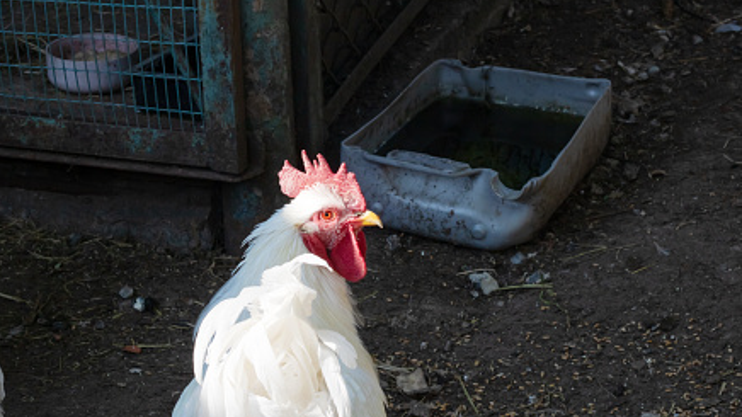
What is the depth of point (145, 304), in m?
4.893
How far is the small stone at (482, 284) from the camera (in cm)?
492.2
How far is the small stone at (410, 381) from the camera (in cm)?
434.0
